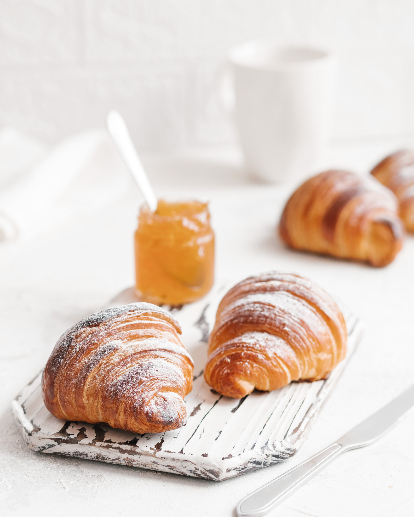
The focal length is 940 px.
The distance from the camera to the glass jar at (174, 253) exceeds that to the croissant at (120, 371) by fourteen centimetres.
Along the camera's viewing axis, the distressed wooden board at (208, 417) is fifty-eight centimetres out.
From the viewpoint of this photo, the white ceramic mug at (282, 107) is eighty-nine centimetres away.
The camera is separated from the metal spoon at (130, 156) by sixty-nine centimetres.
